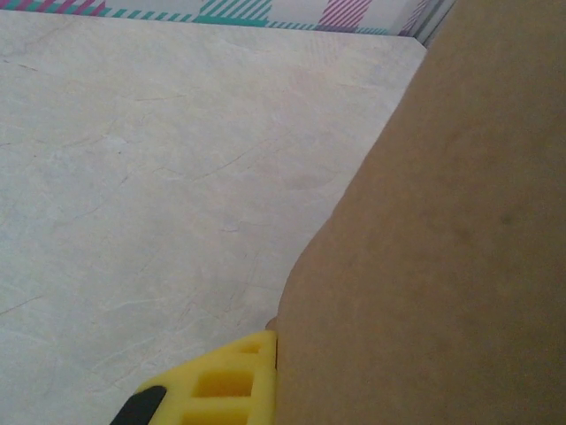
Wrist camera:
Taking depth into account, what's the distance between point column 204, row 134 and the cardboard at column 442, row 248 (inches)?
Answer:
8.1 in
Which one is closer to the lens, point column 216, row 31 or the cardboard at column 442, row 248, in this image?
Answer:
The cardboard at column 442, row 248
Is point column 204, row 134 in excess of 6.7 in from the lens?
Answer:
Yes
Please report the distance between the lens and point column 97, row 268. (in inches)
Answer:
6.0 in
